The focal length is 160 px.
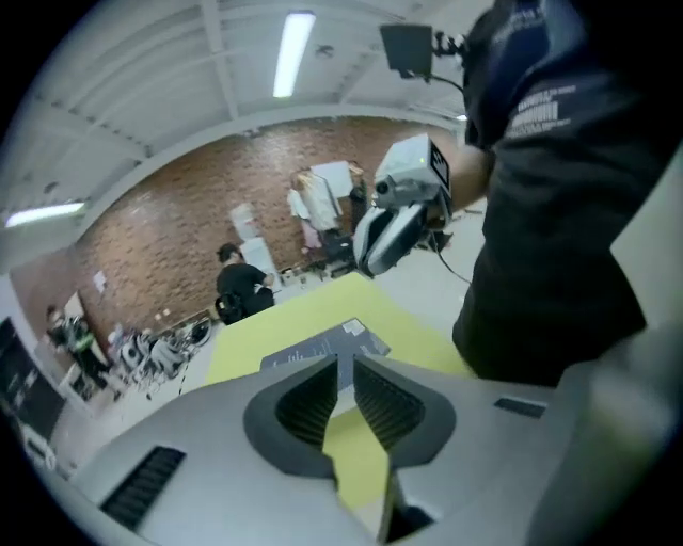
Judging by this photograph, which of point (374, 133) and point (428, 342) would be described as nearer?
point (428, 342)

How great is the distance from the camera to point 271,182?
2096 mm

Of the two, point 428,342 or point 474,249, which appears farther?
point 474,249

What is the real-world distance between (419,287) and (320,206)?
1573mm

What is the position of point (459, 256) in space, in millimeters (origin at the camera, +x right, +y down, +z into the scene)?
(1598, -259, 2001)

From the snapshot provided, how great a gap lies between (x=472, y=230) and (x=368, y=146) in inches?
99.96

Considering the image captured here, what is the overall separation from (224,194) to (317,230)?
4.903 ft

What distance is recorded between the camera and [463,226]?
9.596 feet

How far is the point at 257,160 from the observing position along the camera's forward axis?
1.891 meters

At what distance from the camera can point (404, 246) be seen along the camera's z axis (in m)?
0.185

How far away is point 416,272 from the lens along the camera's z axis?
6.364 feet

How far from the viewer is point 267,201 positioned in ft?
7.108

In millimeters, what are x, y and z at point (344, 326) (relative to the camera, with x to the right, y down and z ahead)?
(-5, 144, 431)

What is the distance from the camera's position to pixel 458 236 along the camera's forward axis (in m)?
2.576

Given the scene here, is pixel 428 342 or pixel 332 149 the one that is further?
pixel 332 149

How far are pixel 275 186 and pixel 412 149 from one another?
8.382ft

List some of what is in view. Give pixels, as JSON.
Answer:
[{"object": "brick wall", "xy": [160, 235]}]

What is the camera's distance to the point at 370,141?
8.010ft
